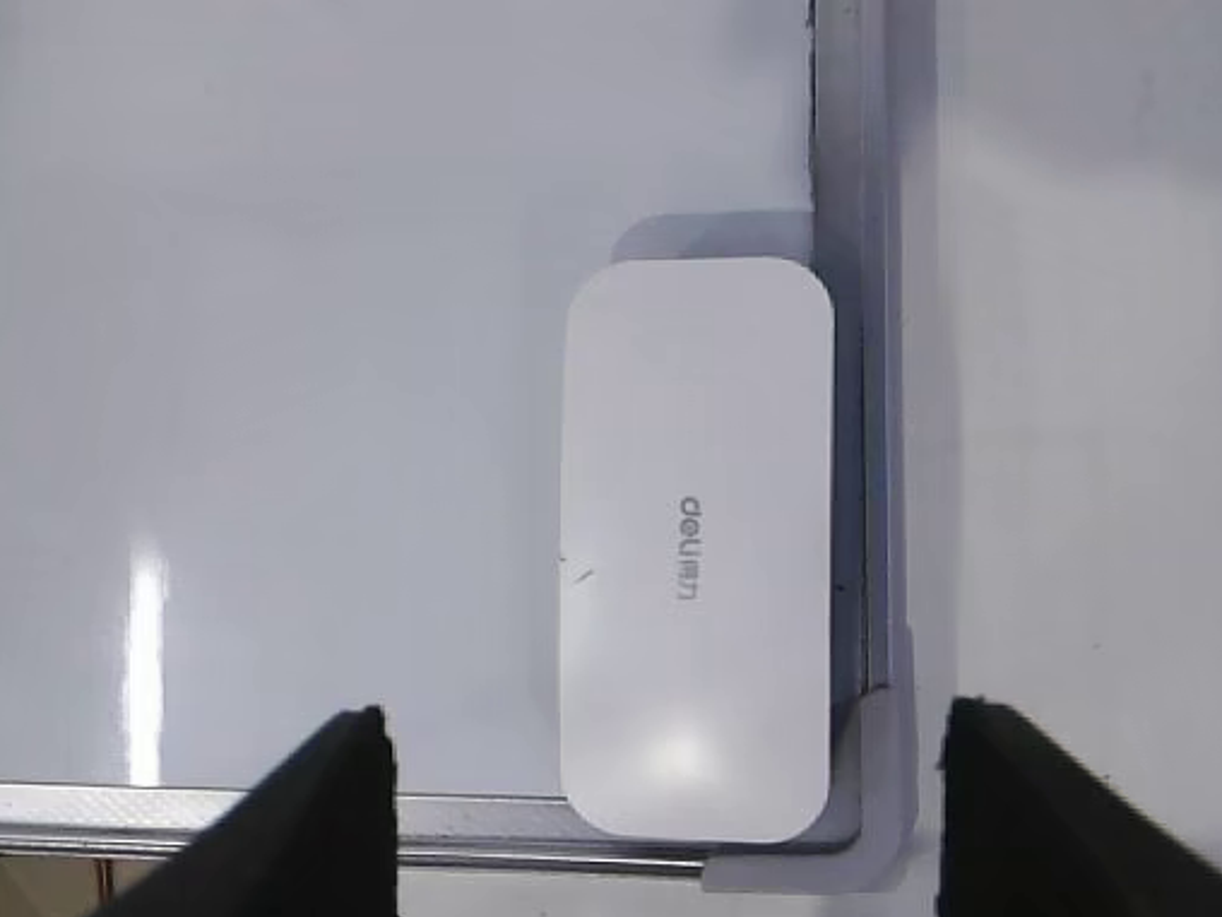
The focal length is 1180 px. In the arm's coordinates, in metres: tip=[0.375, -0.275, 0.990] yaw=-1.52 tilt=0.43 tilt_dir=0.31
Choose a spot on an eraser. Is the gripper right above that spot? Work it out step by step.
Eraser: at (696, 549)
Going straight down, the gripper lands at: (723, 640)
Offset right in the image ≈ -0.006 m
Offset up in the image ≈ 0.019 m
Image right, in the arm's axes = (cos(yaw), sin(yaw)) = (cos(-1.52), sin(-1.52)) = (0.051, -0.999)
Image up, in the arm's axes = (-sin(yaw), cos(yaw)) = (0.999, 0.051)
Move = offset right * image right + offset up * image up = -0.006 * (0.051, -0.999) + 0.019 * (0.999, 0.051) = (0.019, 0.007) m
New position = tip + move = (0.375, -0.275) + (0.019, 0.007) = (0.394, -0.268) m
Distance to move = sqrt(0.019^2 + 0.007^2) = 0.02025 m
Lined up (within 0.02 m)? 0.02025 >= 0.02, so no
